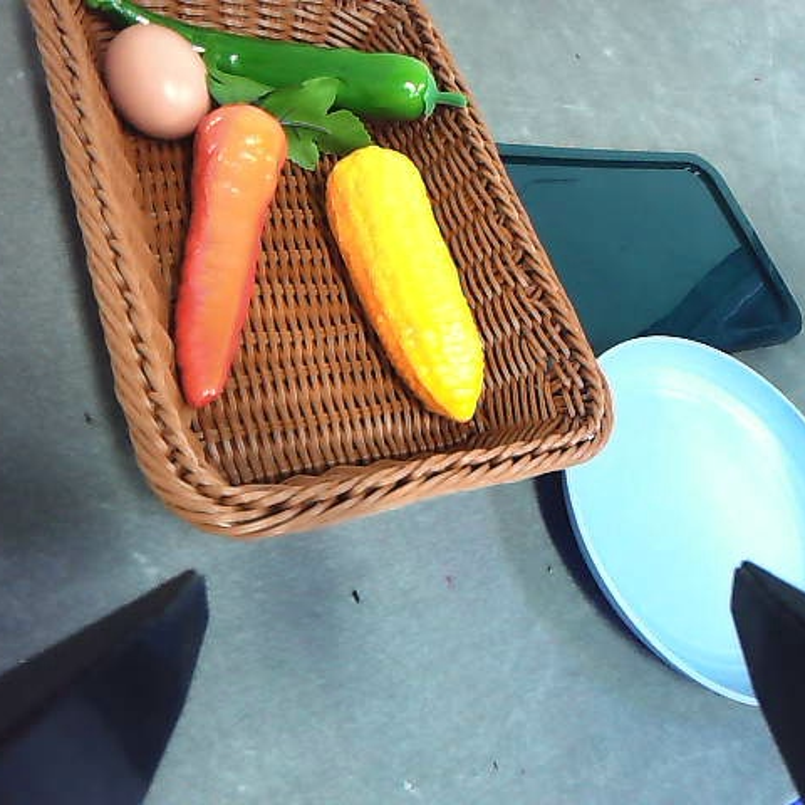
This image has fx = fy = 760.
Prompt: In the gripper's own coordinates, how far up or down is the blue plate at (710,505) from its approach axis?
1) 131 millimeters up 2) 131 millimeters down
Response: 2

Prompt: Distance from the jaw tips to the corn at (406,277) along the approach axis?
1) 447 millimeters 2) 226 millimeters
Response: 2

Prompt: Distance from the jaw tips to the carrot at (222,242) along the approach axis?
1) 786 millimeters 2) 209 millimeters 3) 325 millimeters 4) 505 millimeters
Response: 2

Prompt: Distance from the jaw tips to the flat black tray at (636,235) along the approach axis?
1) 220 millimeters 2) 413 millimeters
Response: 2

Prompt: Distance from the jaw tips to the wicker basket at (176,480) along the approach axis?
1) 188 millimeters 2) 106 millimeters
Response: 2

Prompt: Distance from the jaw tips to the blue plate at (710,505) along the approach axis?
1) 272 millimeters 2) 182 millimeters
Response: 1

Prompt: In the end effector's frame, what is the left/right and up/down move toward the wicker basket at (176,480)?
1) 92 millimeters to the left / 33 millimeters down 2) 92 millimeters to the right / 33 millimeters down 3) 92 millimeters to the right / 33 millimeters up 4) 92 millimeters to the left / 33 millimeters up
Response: 1

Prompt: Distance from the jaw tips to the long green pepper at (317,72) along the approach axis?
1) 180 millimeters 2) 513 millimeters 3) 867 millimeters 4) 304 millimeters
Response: 4

